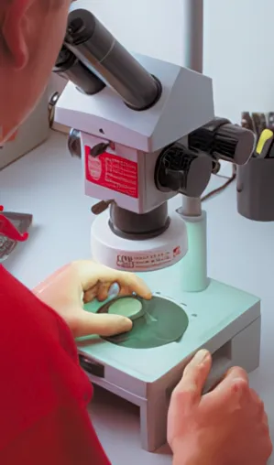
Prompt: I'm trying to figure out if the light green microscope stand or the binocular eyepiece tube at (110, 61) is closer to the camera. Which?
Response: The binocular eyepiece tube

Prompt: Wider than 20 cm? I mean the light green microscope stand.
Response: No

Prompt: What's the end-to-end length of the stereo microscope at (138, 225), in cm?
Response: 43.2 cm

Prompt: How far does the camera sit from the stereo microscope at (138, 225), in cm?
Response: 118.1 cm

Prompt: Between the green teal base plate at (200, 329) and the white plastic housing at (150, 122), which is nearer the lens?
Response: The white plastic housing

